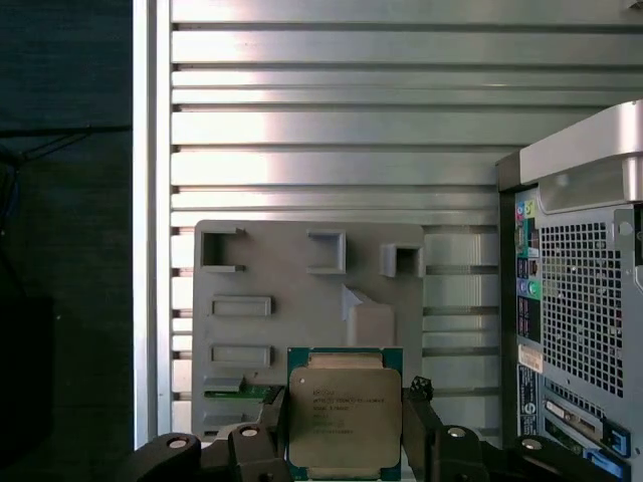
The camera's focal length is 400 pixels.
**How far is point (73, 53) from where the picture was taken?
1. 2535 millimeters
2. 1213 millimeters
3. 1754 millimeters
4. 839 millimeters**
2. 1213 millimeters

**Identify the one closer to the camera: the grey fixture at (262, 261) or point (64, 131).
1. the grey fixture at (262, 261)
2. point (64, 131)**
1. the grey fixture at (262, 261)

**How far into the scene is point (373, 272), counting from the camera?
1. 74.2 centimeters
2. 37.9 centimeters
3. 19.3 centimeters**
2. 37.9 centimeters

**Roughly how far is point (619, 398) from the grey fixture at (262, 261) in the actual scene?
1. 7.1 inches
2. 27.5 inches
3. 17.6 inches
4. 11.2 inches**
4. 11.2 inches

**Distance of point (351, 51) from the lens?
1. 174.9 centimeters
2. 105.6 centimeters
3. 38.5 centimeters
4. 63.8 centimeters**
3. 38.5 centimeters

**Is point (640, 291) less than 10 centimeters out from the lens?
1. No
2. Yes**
1. No

